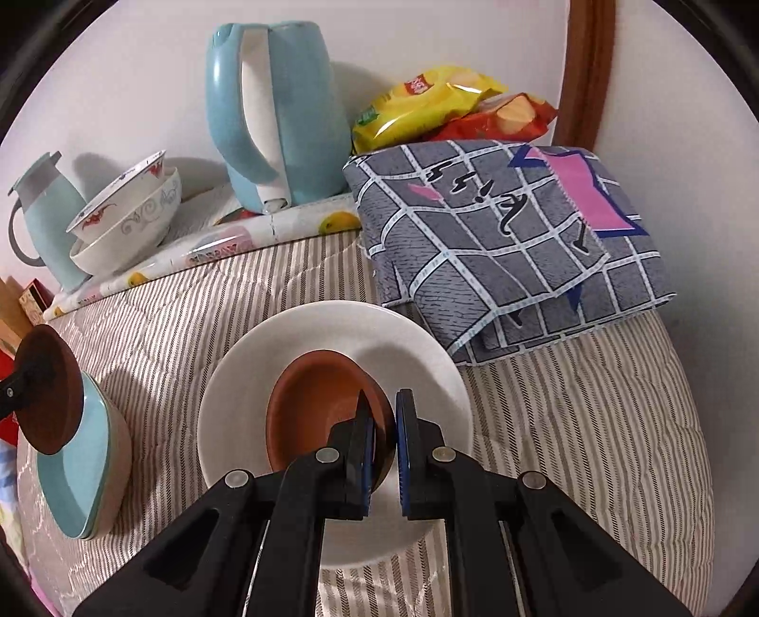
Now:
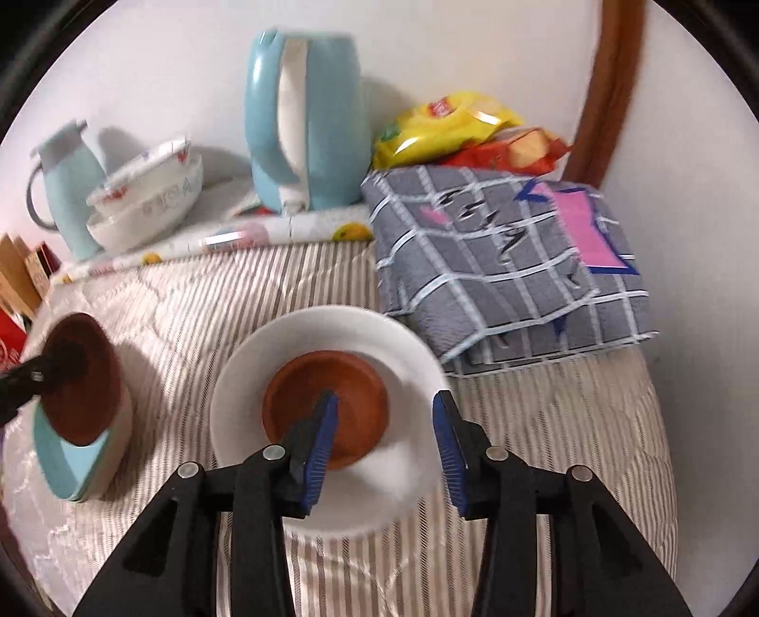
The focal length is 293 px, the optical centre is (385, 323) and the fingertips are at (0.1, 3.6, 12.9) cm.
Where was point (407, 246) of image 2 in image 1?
[398, 226]
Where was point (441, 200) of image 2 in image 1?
[429, 176]
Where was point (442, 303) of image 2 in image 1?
[444, 285]
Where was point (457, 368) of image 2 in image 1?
[470, 356]
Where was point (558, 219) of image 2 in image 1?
[558, 183]
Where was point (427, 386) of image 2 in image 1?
[439, 381]
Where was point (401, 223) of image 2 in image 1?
[388, 202]
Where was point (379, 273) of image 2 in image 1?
[372, 262]
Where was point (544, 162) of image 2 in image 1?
[534, 126]
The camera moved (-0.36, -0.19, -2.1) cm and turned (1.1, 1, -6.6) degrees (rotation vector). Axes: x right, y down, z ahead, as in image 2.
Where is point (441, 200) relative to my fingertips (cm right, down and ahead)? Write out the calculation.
In image 1: (429, 176)
Lens distortion: too large to triangulate
Estimated depth ≈ 22.4 cm
Right of the camera ≈ 4.6 cm
Down from the camera ≈ -10.1 cm
From the fingertips = (right, down, depth) - fingertips = (4.6, -10.1, 22.4) - (0.1, 3.6, 12.9) = (4.5, -13.7, 9.5) cm
If I closed now, would that point be between the fingertips? no
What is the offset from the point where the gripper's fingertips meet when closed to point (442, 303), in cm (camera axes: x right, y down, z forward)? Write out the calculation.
In image 1: (444, 285)
Lens distortion: small
With the camera's turn undone = (444, 285) rotated by (-1.1, -1, 6.6) degrees = (442, 298)
Parallax in y = 298 - 303 = -5 px, too small to triangulate
Estimated depth ≈ 16.9 cm
Right of the camera = (x - centre x) · depth / focal length = (442 - 385) · 16.9 / 293 = 3.3 cm
Down from the camera = (y - centre y) · depth / focal length = (303 - 323) · 16.9 / 293 = -1.2 cm
From the fingertips = (right, down, depth) - fingertips = (3.3, -1.2, 16.9) - (0.1, 3.6, 12.9) = (3.2, -4.8, 4.0) cm
If I closed now, would that point be between the fingertips? no
